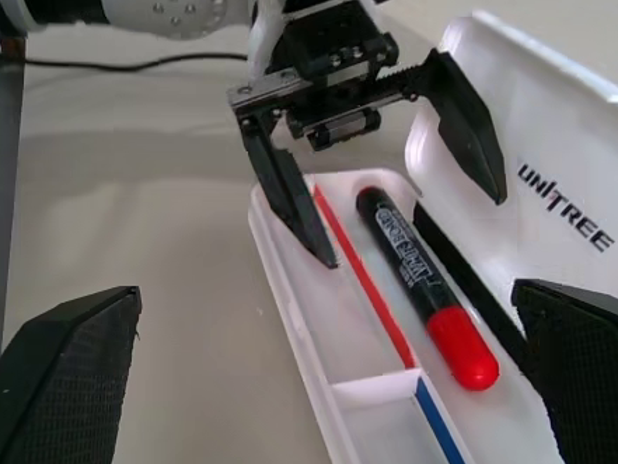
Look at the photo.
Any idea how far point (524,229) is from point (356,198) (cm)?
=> 9.6 centimetres.
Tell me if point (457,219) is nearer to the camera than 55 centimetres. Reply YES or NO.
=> YES.
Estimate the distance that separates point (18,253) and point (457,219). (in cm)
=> 22.5 centimetres.
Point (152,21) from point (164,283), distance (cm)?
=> 14.2 centimetres.
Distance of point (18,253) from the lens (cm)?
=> 28.0 centimetres.
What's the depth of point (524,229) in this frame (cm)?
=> 23.6 centimetres.
